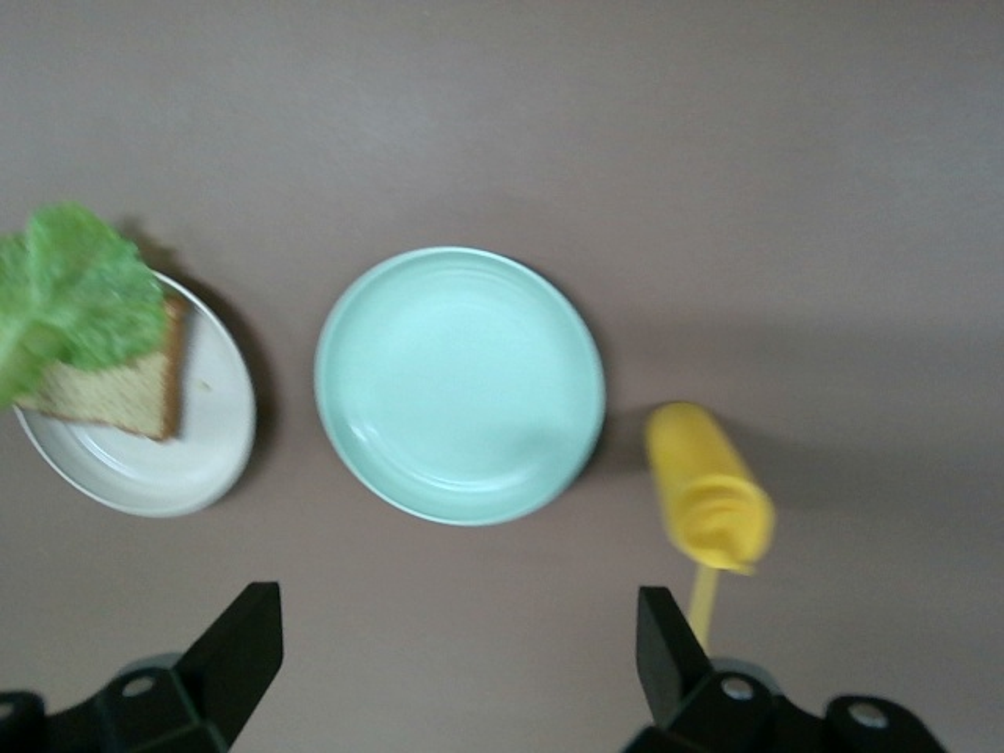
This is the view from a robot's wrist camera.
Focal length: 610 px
Measured side to side, is the plate at pixel [458, 369] larger than 11 centimeters?
A. Yes
B. No

A

What's the z-distance of the yellow squeeze bottle at pixel [716, 509] from the camera?
A. 16.6 centimeters
B. 28.7 centimeters

B

Find the distance between the plate at pixel [458, 369] and the camera.
A. 43.4 centimeters
B. 27.7 centimeters

A

